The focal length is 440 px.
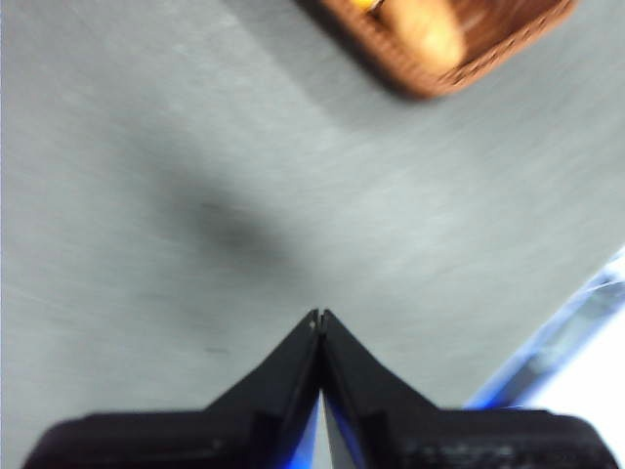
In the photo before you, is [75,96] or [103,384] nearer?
[103,384]

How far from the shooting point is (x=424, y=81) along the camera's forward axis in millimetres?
379

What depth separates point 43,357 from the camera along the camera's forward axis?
34.2 centimetres

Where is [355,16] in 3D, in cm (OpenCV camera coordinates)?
(3.1, -19.1, 38.9)

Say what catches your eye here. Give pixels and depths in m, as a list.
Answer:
- brown wicker basket (439, 73): 0.416 m
- tan potato (429, 33): 0.422 m

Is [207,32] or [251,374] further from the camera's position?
[207,32]

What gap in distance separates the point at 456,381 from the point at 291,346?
0.886 ft

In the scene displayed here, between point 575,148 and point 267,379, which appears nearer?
point 267,379

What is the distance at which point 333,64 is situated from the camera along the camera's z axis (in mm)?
442

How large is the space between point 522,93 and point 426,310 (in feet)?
0.79

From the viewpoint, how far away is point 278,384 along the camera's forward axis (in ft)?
0.29

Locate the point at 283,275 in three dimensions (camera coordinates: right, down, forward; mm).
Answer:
(-30, 33, 365)

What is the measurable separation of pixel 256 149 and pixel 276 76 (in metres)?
0.08

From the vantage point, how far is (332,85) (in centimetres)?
43.3

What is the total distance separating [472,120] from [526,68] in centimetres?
8.7

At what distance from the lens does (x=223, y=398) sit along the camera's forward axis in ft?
0.28

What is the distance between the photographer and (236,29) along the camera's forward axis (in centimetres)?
45.7

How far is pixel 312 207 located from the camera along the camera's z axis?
0.39m
